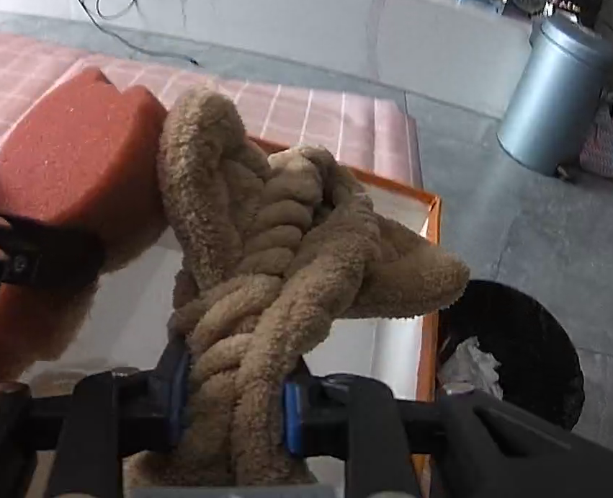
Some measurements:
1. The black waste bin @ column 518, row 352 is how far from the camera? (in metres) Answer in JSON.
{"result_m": 0.70}
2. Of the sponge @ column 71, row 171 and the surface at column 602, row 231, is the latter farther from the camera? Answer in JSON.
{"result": true}
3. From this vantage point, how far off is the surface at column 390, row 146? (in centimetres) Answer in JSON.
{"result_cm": 54}
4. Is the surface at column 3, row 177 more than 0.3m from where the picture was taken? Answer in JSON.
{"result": false}
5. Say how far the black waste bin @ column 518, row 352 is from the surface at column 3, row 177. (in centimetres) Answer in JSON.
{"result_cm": 69}
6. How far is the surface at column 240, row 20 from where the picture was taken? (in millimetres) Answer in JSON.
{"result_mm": 1428}
